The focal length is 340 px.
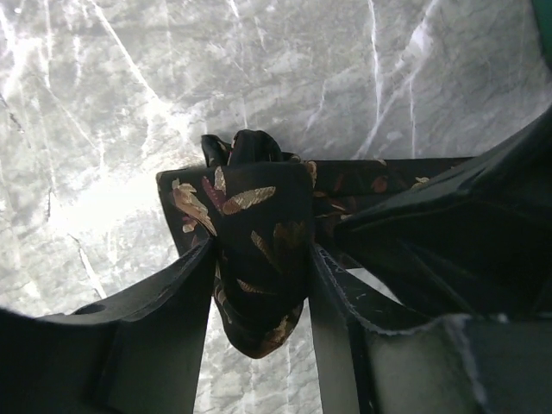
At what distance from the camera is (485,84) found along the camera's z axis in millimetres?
197

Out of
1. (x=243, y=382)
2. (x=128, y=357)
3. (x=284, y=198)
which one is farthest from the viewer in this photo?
(x=243, y=382)

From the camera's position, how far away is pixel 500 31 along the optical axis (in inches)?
7.58

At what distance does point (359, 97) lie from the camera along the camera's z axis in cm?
19.5

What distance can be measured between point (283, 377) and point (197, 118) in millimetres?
172

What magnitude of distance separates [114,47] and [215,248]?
0.424 ft

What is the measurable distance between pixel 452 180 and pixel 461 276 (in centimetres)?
2.8

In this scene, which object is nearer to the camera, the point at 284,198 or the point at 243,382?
the point at 284,198

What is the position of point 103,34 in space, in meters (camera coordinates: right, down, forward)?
(-0.093, -0.096, 0.182)

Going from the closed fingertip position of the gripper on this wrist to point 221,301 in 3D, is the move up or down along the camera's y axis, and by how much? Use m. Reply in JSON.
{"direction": "down", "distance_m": 0.024}

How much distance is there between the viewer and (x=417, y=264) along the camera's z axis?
11.1cm

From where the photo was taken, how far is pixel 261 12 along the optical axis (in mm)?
185

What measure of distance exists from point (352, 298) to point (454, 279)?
0.036m

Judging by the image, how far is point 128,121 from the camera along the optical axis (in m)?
0.190

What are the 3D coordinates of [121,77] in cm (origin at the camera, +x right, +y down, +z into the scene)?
(-8.6, -7.3, 18.6)

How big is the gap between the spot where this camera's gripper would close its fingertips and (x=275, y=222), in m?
0.021

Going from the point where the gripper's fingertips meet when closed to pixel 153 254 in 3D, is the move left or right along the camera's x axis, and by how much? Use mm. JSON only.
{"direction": "left", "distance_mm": 68}

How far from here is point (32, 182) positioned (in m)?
0.193

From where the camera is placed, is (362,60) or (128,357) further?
(362,60)

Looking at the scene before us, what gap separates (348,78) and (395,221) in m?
0.113

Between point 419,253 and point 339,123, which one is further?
point 339,123

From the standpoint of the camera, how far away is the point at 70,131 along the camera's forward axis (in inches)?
7.46

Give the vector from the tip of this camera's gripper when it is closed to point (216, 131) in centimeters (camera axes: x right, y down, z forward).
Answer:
(-2.7, -6.2, 4.4)

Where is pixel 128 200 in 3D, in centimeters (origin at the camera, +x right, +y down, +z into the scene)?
(-8.6, -0.5, 19.7)

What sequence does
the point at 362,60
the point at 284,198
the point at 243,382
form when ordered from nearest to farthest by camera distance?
the point at 284,198 → the point at 362,60 → the point at 243,382

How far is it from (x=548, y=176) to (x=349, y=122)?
0.141 metres

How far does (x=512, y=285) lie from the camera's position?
0.085m
